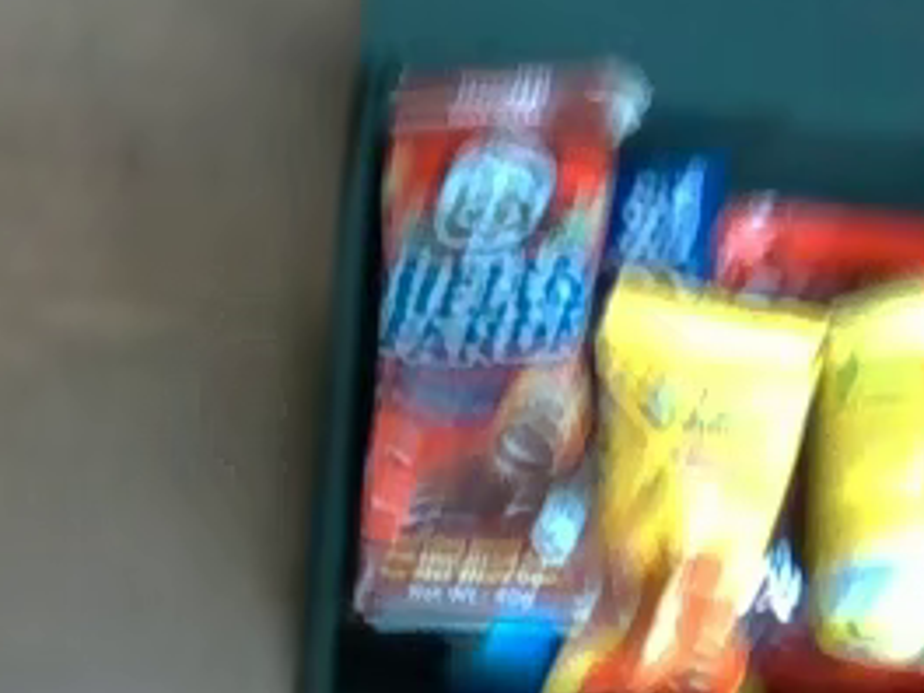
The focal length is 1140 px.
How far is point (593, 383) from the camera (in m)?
0.29
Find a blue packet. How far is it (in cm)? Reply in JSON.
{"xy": [666, 201], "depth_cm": 33.3}
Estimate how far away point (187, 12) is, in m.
0.40
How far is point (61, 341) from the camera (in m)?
0.36
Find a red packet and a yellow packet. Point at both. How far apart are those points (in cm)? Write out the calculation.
Red packet: pixel (505, 131), depth ≈ 30.1 cm
Yellow packet: pixel (705, 358), depth ≈ 29.3 cm
Gap in the image plane ≈ 7.9 cm
Depth gap = 30.1 - 29.3 = 0.8 cm
Straight-line distance = √(gap in the image plane² + depth gap²) = √(7.9² + 0.8²) = 7.9 cm
